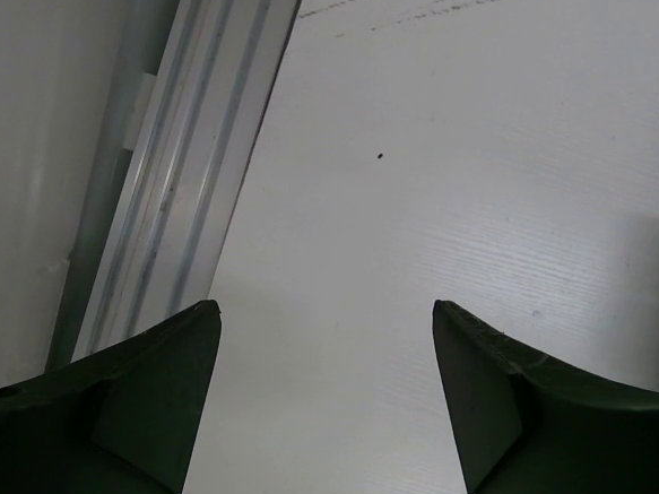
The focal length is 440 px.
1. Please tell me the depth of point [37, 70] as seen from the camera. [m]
0.306 meters
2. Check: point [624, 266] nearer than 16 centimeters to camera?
no
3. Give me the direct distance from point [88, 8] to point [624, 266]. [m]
0.453 meters
